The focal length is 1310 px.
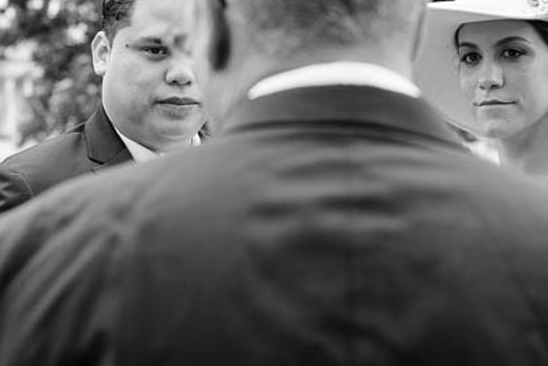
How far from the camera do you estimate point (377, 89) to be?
73.7 inches

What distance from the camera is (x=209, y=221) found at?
177 cm

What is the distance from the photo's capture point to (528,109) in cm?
380

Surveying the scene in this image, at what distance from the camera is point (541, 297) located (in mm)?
1774

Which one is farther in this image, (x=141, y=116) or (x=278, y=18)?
(x=141, y=116)

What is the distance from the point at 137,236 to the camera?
1.78 m

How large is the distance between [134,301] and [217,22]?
1.41 feet

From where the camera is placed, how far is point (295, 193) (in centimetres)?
178

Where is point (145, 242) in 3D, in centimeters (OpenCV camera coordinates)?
(-17, 8, 177)

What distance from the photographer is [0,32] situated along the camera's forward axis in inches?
868

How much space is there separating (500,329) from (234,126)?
0.47 metres

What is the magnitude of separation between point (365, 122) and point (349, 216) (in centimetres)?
17

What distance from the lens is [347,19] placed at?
6.11ft

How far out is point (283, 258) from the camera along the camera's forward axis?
1749mm

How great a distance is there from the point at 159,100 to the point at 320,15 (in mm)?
2504

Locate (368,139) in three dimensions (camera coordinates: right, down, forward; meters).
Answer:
(0.13, -0.06, 1.86)

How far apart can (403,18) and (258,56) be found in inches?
8.6

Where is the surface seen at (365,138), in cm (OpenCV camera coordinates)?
(13, -6, 186)

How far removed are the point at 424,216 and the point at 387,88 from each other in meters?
0.22

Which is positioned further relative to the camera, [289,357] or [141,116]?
[141,116]

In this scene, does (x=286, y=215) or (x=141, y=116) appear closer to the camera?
(x=286, y=215)
